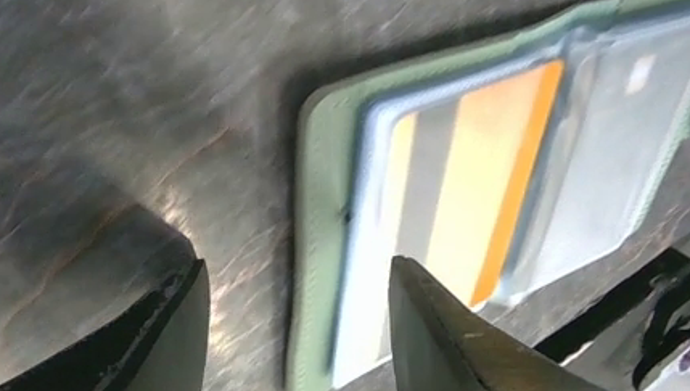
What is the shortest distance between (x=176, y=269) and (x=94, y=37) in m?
0.056

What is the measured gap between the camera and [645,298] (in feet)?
1.164

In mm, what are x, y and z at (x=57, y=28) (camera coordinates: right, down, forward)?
(-44, -25, 103)

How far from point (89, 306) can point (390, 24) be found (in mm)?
84

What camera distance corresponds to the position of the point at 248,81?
131mm

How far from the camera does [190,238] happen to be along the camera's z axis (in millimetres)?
144

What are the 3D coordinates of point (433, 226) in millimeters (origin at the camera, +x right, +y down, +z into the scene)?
(23, 8, 188)

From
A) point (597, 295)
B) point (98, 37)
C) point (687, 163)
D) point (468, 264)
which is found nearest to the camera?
point (98, 37)

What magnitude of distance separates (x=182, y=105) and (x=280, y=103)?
22 millimetres

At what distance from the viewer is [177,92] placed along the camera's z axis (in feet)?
0.401

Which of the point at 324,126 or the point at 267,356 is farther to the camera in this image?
the point at 267,356

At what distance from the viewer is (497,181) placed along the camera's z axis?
195 millimetres

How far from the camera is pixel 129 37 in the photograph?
0.365 feet

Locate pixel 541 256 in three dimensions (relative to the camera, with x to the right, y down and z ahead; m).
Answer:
(0.064, 0.020, 0.232)

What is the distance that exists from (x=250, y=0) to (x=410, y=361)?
0.229ft

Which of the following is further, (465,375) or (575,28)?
(575,28)

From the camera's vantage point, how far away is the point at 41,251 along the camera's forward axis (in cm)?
12.3

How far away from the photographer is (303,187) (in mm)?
155

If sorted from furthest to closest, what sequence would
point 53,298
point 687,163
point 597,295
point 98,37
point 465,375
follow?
1. point 597,295
2. point 687,163
3. point 53,298
4. point 98,37
5. point 465,375

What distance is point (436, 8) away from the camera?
15.1cm

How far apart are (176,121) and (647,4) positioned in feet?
0.469

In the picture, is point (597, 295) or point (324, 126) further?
point (597, 295)

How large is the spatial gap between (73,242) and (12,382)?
0.047 meters
